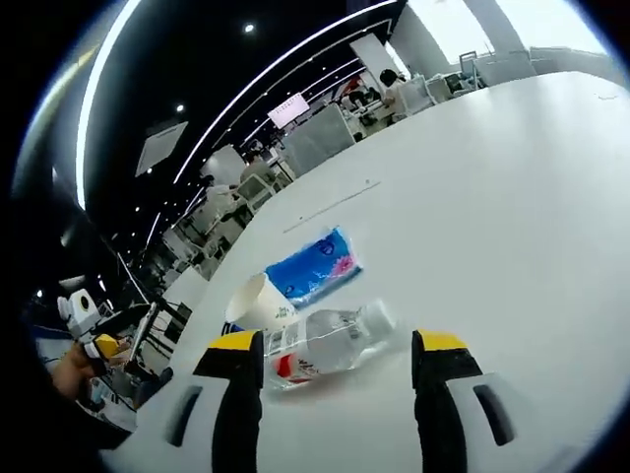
As seen in the photo, which lies farther from the camera: the point at 291,237 or the point at 295,190? Format: JSON
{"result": "point at 295,190"}
Compute the norm of the vector from the point at 295,190 to the point at 399,404. Answer in inches. Round it. Format: JSON
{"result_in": 31}
dist the point at 346,414 to the point at 451,272 in inches? Round it. Format: JSON
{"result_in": 10}
camera to the point at 346,414 longer than camera to the point at 451,272? Format: JSON
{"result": false}
Is the point at 399,404 located more distant from the camera compared to the point at 322,236? Format: JSON
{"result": false}
What's the camera depth reading for the point at 461,261 in inches? Round it. Format: JSON
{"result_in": 12}
